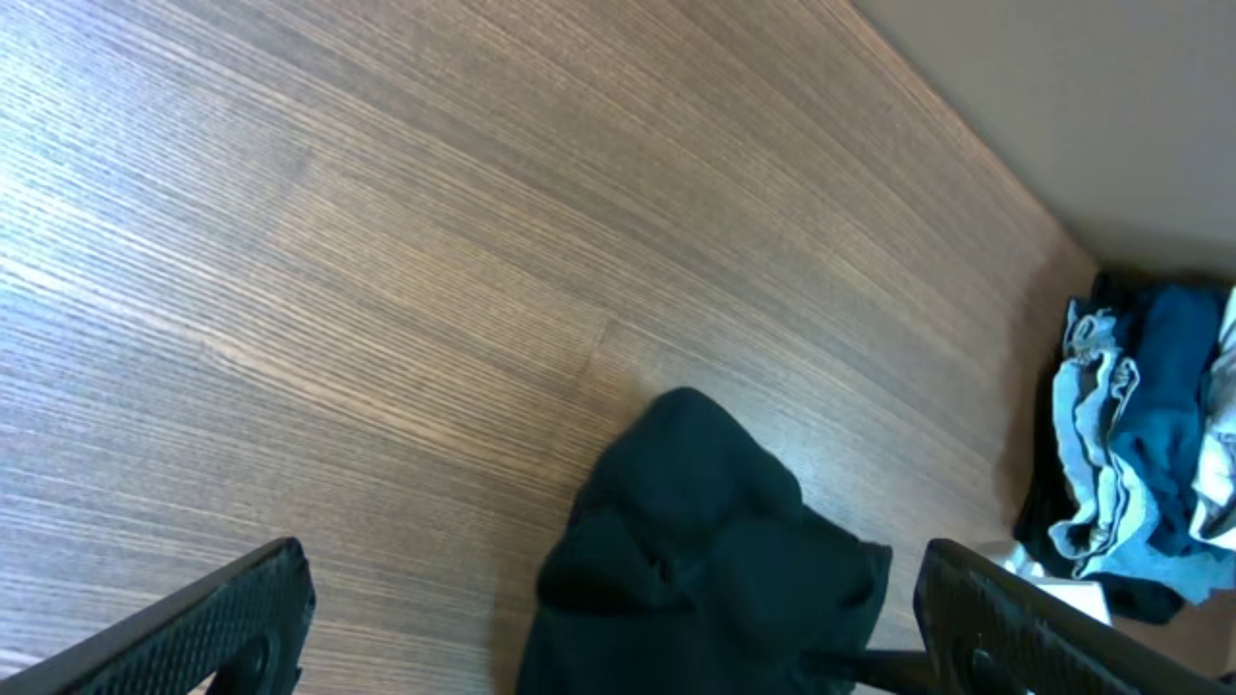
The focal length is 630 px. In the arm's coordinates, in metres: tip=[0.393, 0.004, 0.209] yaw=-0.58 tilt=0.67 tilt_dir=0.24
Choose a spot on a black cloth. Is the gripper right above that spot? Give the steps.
Black cloth: at (705, 582)
Spot straight below the gripper: (390, 424)
Offset right in the picture: about 0.163 m
Offset up in the picture: about -0.090 m
Picture right, in the arm's axes = (cos(yaw), sin(yaw)) = (cos(-0.58), sin(-0.58)) = (0.836, -0.548)
Picture up, in the arm's axes = (-sin(yaw), cos(yaw)) = (0.548, 0.836)
Move = offset right * picture right + offset up * picture up = 0.163 * (0.836, -0.548) + (-0.090) * (0.548, 0.836) = (0.087, -0.165) m
Goal = tip + move = (0.393, 0.004) + (0.087, -0.165) = (0.480, -0.161) m
Distance to move = sqrt(0.087^2 + (-0.165)^2) = 0.187 m
Lined up (within 0.02 m)? 0.187 >= 0.02, so no
